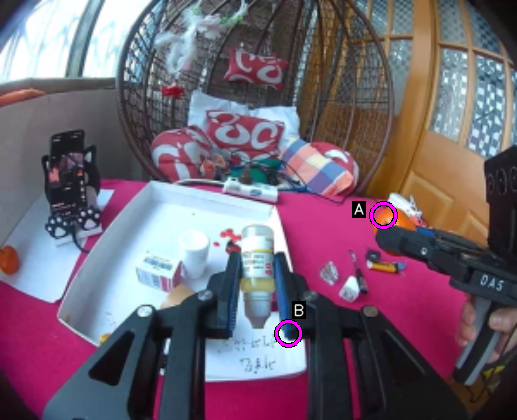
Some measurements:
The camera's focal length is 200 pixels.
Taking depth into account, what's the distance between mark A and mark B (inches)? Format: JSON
{"value_in": 4.5}
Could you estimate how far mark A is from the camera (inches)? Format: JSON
{"value_in": 5.1}
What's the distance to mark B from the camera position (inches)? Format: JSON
{"value_in": 2.6}
